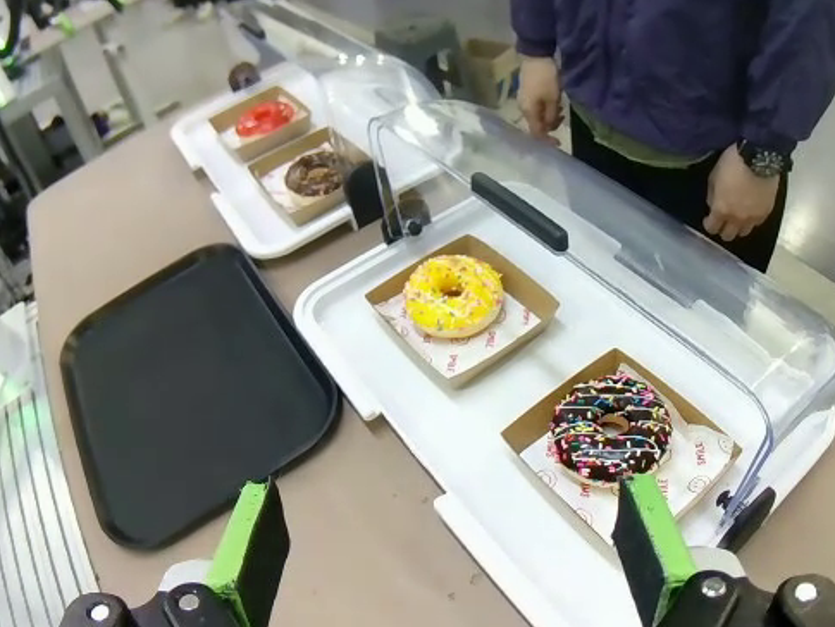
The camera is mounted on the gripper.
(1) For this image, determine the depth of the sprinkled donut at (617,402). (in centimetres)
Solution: ~46.9 centimetres
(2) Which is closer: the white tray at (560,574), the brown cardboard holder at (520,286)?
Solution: the white tray
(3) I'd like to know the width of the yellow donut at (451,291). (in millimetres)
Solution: ~91 millimetres
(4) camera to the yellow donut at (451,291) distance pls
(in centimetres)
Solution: ~60.1 centimetres
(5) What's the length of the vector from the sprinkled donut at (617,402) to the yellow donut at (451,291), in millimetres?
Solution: ~207 millimetres
